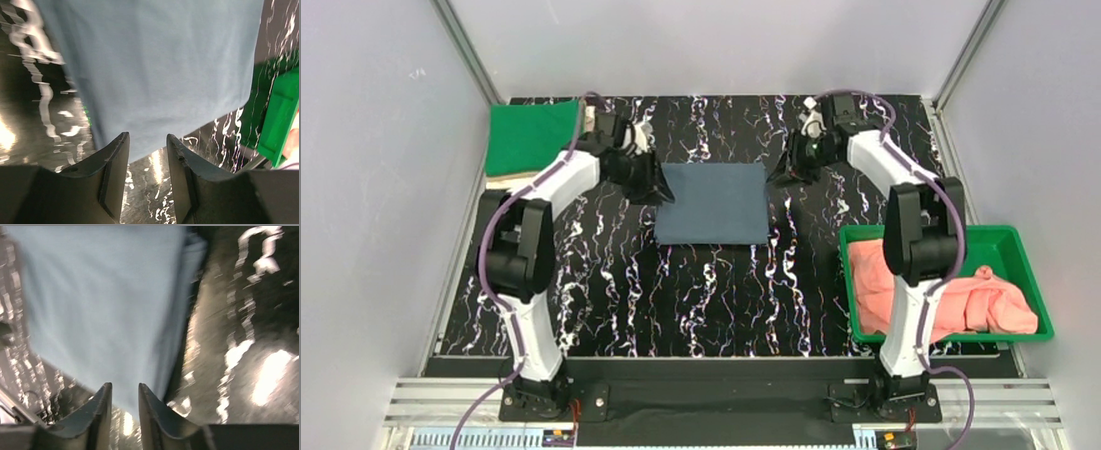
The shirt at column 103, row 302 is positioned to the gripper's left.
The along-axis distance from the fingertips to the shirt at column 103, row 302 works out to 10.2 cm.
